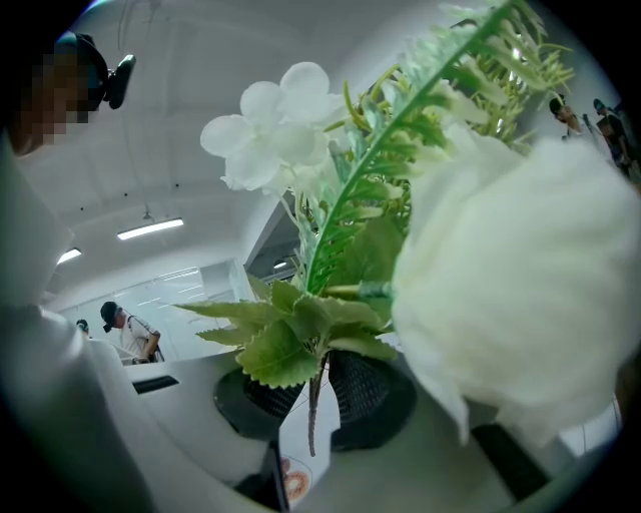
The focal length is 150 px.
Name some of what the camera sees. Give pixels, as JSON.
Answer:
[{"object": "thin stems", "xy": [314, 398]}, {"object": "big white bloom", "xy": [520, 292]}]

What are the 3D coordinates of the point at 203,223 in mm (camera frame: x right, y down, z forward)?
(-2553, -774, 2809)

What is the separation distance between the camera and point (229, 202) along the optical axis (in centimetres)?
295.4

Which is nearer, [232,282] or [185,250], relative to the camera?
[185,250]

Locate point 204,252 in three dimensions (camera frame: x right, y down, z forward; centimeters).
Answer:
(-255.5, -13.6, 288.9)

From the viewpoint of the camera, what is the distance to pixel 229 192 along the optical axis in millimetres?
2735

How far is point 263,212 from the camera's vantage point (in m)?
2.147

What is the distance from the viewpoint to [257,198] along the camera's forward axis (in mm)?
2196

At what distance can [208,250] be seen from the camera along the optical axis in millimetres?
2938

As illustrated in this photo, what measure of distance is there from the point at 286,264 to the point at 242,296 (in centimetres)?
234.0

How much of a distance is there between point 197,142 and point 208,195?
1208 mm

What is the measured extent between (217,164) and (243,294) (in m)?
2.764

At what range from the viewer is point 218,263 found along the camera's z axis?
10.222 ft

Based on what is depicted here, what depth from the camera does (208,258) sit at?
294.5cm

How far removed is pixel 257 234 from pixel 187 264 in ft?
6.132

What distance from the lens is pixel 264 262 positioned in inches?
197.63

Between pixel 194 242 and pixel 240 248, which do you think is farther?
pixel 240 248

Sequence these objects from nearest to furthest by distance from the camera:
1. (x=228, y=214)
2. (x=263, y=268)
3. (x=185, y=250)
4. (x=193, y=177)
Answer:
(x=193, y=177), (x=185, y=250), (x=228, y=214), (x=263, y=268)
